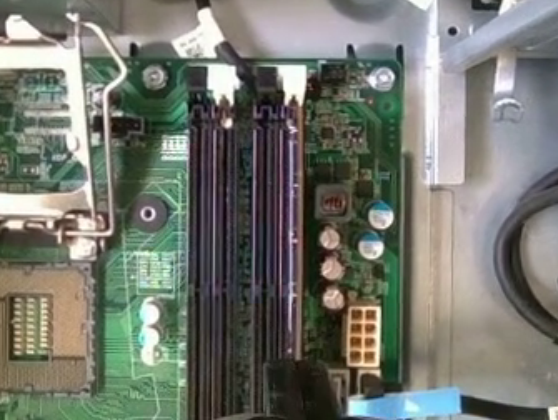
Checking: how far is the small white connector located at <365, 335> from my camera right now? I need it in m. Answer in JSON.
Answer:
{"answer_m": 0.203}
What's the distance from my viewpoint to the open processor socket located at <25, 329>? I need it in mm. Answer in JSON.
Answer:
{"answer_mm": 210}
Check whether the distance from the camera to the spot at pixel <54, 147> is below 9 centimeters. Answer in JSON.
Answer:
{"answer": false}
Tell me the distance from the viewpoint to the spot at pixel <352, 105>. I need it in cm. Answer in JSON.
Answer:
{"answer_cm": 21.1}
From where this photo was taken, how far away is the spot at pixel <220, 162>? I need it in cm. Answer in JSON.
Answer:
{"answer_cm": 20.3}
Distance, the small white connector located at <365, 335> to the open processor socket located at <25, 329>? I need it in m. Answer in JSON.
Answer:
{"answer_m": 0.108}
